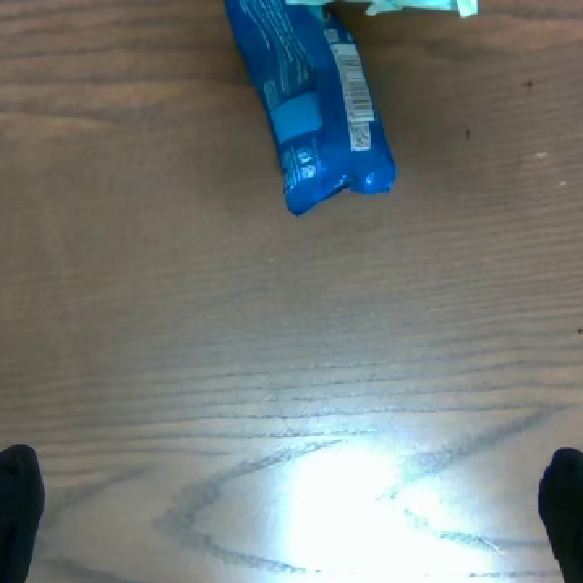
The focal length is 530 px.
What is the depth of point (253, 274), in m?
0.273
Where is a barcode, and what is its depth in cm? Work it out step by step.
Pixel: (345, 57)
Opposite edges: (345, 43), (362, 122)
Size in pixels = sqrt((362 - 345)^2 + (122 - 43)^2) = 81 px
Real size: about 3.6 cm
Depth = focal length * real size / size in pixels = 530 * 3.6 / 81 = 23.6 cm
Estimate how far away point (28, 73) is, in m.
0.271
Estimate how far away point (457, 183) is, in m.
0.266
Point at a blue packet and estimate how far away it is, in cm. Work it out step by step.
Pixel: (295, 42)
Opposite edges: (265, 109), (364, 77)
Size in pixels = sqrt((364 - 265)^2 + (109 - 77)^2) = 104 px
Real size: about 4.6 cm
Depth = focal length * real size / size in pixels = 530 * 4.6 / 104 = 23.4 cm
